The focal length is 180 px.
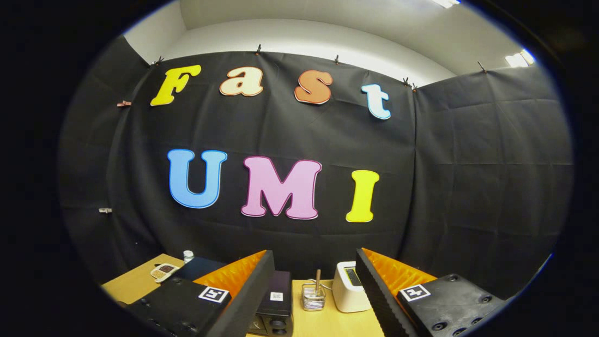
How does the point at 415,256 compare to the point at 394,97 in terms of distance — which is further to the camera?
the point at 394,97

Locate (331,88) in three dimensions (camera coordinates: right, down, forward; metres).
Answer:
(0.167, -0.528, 0.912)

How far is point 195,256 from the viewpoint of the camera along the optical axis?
27.92 inches

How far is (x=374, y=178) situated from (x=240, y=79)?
97.1 centimetres

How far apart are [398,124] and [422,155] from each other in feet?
0.863

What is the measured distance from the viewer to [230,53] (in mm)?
868

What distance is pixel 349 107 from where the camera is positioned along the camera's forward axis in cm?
90.6

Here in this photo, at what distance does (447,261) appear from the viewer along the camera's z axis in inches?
21.49

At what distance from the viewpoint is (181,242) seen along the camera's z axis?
70.8 centimetres

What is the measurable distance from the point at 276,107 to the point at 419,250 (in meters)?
1.186

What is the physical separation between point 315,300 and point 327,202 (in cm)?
51.4

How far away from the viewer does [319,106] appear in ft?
2.905

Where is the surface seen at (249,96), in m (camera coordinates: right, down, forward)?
(-0.268, -0.431, 0.846)

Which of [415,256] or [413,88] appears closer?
[415,256]

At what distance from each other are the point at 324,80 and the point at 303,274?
4.002ft

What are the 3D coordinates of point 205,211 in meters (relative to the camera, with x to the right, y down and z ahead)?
(-0.456, 0.226, 0.753)

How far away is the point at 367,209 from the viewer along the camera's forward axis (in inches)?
33.24

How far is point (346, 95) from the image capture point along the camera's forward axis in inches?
36.13

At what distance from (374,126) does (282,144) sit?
1.697ft

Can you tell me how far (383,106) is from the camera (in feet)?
3.083
